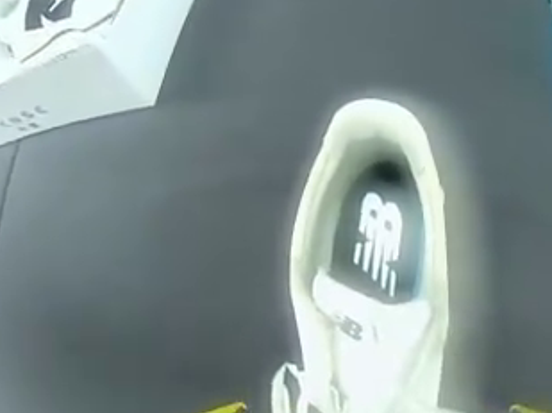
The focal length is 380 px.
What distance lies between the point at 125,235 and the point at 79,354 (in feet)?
0.40

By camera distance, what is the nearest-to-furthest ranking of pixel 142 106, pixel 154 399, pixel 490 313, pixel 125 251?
pixel 490 313 → pixel 154 399 → pixel 125 251 → pixel 142 106

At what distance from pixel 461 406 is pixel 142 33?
40.3 cm

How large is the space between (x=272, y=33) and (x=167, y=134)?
0.13m

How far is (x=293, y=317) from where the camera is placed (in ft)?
0.85

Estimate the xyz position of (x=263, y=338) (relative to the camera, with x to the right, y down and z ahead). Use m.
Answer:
(-0.012, 0.094, 0.262)

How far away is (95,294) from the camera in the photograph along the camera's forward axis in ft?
1.03

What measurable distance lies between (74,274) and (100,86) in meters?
0.17

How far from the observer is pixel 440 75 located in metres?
0.28

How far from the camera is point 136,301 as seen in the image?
0.30m

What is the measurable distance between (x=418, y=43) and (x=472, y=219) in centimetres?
16.5

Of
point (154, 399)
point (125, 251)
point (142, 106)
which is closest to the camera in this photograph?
point (154, 399)

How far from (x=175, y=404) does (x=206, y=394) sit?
0.03 metres

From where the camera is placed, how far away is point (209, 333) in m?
0.27

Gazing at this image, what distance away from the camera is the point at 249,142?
0.31 m

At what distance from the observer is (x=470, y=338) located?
0.731 ft

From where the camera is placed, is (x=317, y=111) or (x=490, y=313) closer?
(x=490, y=313)

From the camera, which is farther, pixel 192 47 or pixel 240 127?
pixel 192 47

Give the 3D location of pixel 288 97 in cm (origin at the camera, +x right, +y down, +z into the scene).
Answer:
(0.7, -9.1, 30.9)

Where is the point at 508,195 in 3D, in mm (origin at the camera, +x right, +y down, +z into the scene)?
(169, -13, 242)

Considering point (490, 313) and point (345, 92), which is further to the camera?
point (345, 92)

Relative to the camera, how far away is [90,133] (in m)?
0.36

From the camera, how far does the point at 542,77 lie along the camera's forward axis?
26.1 cm
